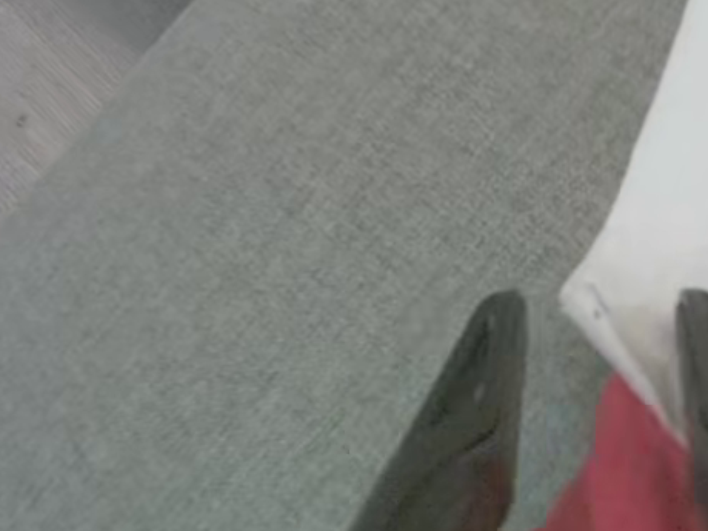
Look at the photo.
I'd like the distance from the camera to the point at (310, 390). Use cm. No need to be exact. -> 13 cm.
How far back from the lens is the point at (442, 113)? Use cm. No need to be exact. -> 13 cm.
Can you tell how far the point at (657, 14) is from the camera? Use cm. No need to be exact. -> 12 cm.
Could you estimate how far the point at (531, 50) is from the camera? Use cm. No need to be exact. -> 13 cm.
